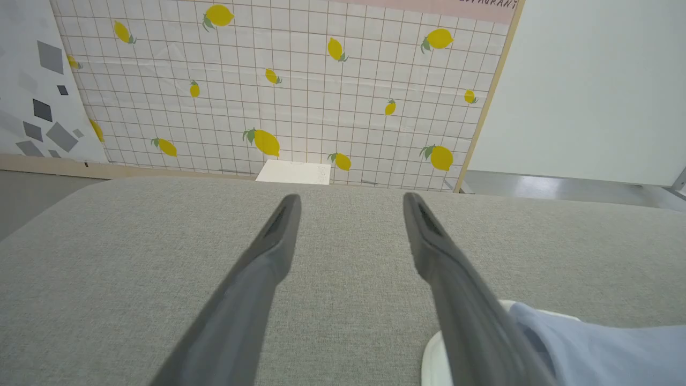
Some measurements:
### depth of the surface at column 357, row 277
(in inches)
9.6 in

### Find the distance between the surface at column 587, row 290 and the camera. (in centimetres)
24.7 cm

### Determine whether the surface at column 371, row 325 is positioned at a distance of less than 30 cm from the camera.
yep

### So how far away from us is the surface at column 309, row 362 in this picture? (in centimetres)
17.9 cm

